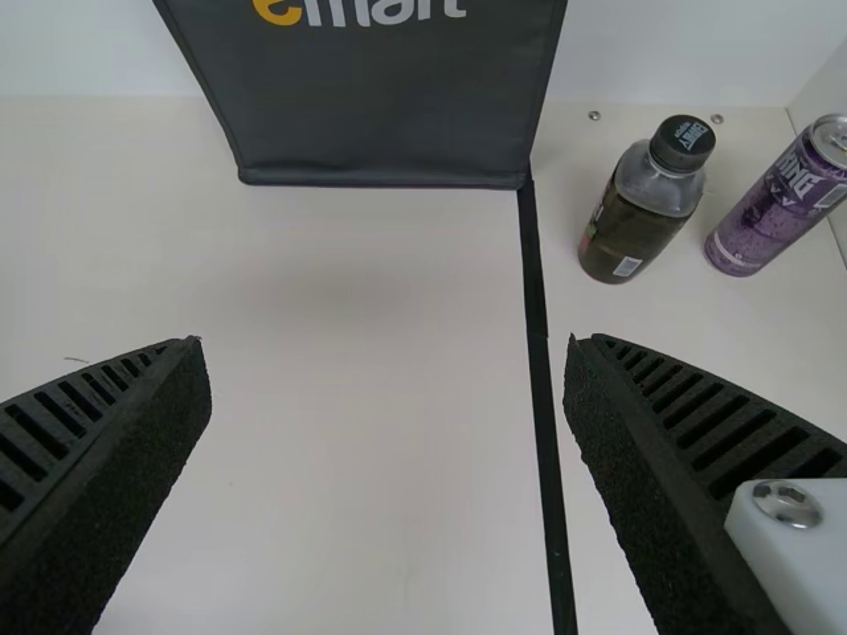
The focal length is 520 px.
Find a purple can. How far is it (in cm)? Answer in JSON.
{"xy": [782, 197], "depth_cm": 40.8}
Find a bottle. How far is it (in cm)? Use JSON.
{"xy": [642, 207], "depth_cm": 39.1}
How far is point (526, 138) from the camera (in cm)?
49.1
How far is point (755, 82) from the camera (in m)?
0.581
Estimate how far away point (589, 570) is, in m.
0.391
